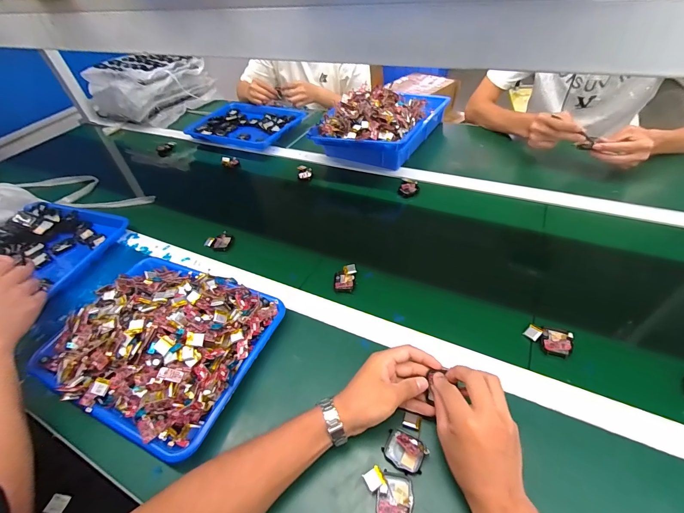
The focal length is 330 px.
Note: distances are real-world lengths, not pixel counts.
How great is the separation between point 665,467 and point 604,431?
57 millimetres

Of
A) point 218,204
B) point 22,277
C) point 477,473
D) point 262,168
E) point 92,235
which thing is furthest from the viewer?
point 218,204

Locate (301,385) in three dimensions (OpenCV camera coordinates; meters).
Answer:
(-0.059, 0.187, 0.471)

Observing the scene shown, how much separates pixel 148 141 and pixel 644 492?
1.525 meters

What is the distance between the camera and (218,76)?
1235 mm

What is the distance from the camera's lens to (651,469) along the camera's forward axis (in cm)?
35.1

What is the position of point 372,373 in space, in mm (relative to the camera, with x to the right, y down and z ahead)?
(36, 137, 381)

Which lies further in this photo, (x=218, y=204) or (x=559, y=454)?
(x=218, y=204)

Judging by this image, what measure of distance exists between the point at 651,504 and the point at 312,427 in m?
0.358

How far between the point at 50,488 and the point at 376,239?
0.791m

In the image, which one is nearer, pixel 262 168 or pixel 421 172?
pixel 421 172

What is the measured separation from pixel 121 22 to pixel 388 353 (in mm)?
472

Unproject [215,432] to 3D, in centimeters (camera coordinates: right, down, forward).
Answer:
(-15.8, 22.0, 40.7)

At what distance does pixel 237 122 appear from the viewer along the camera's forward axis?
1005 mm

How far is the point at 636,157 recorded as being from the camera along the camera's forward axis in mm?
649

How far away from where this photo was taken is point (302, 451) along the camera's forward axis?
0.350 metres

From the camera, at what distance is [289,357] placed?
0.483 m

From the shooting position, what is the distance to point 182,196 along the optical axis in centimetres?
133.9

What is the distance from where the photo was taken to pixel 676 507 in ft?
1.078

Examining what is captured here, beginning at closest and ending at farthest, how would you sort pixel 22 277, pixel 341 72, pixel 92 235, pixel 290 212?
pixel 22 277, pixel 92 235, pixel 341 72, pixel 290 212

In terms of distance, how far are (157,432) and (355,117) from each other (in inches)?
27.09

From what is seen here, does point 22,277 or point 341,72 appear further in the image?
point 341,72

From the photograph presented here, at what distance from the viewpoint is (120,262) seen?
66.5 cm
